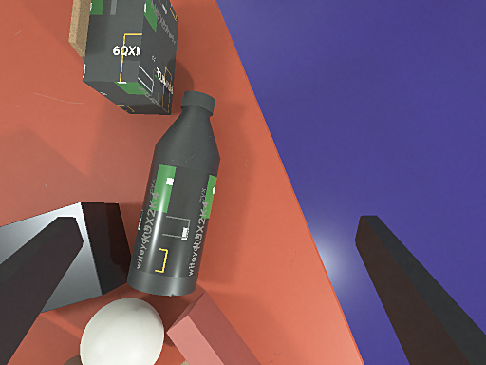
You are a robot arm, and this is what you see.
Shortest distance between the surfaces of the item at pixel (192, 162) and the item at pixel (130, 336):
0.019 m
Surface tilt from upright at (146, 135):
90°
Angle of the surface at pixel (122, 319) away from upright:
39°
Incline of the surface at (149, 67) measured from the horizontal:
90°
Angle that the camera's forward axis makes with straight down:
7°
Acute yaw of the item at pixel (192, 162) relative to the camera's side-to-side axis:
80°
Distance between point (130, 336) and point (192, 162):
0.144 m
